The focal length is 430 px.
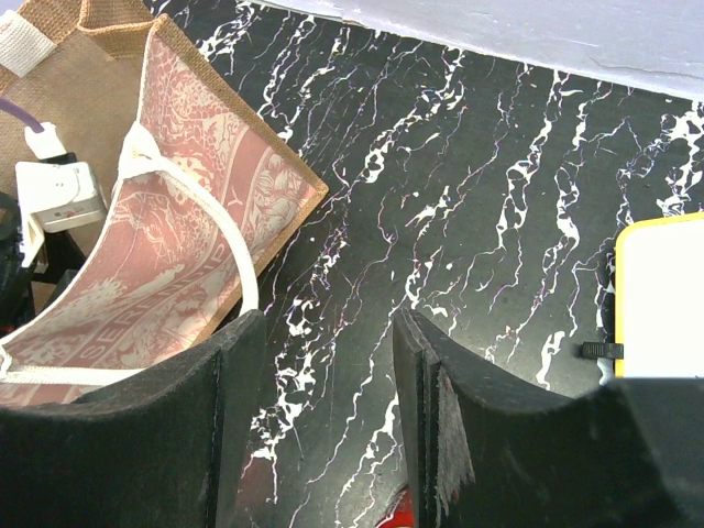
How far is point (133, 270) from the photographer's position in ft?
0.947

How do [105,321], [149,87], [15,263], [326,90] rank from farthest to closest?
[326,90] → [105,321] → [15,263] → [149,87]

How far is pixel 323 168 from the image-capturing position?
517 mm

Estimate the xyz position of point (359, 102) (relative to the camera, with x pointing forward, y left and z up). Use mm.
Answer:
(533, -8, 204)

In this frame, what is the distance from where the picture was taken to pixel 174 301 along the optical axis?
413 mm

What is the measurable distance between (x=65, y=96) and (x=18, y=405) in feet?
0.889

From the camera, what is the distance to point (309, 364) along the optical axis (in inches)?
17.81

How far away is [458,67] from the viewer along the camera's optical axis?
1.681 feet

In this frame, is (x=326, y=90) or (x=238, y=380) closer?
(x=238, y=380)

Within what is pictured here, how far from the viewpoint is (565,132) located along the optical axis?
0.457m

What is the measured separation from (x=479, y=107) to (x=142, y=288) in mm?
398

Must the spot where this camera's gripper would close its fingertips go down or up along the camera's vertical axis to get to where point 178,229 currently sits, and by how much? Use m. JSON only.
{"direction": "up", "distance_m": 0.045}

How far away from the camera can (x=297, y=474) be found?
42.3 centimetres

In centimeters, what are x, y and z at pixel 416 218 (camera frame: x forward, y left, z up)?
(47.0, -6.9, 5.4)

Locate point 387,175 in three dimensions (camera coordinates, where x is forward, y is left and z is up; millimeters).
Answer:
(494, -40, 106)

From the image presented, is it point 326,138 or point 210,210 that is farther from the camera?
point 326,138

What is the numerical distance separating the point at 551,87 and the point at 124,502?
0.540 metres

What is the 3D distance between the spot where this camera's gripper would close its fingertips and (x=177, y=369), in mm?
67

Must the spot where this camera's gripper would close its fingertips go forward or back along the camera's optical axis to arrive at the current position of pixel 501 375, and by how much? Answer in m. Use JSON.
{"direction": "back", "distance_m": 0.061}

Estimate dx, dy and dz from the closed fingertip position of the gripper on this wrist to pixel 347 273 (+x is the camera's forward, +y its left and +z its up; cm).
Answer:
(32.2, -0.2, 1.1)

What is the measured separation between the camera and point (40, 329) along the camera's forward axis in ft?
0.921

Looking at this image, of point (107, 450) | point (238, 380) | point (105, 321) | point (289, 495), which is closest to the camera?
point (107, 450)

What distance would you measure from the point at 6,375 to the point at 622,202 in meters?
0.520

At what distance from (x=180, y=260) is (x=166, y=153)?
8.1 cm

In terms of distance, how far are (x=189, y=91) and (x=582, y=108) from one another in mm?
396

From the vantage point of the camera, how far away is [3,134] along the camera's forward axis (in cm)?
36.1
